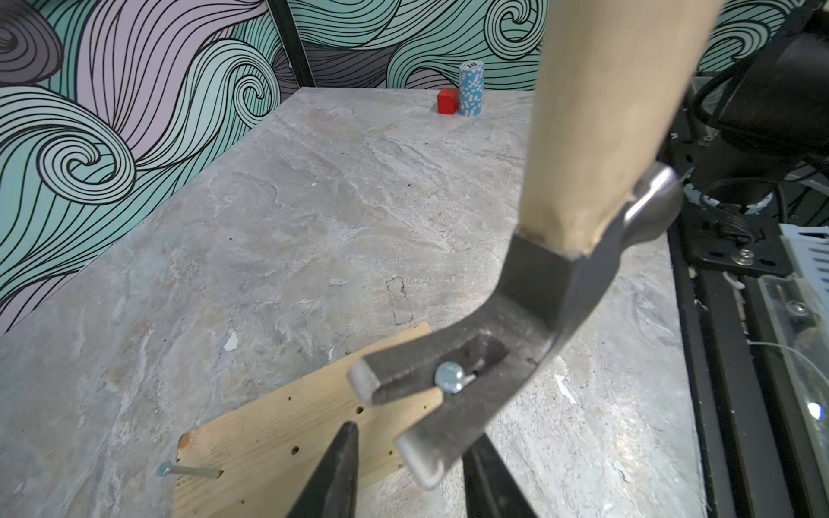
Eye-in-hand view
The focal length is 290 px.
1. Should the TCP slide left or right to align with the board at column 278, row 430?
left
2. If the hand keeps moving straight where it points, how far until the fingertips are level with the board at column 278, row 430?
approximately 7.4 cm
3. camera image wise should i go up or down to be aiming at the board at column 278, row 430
down
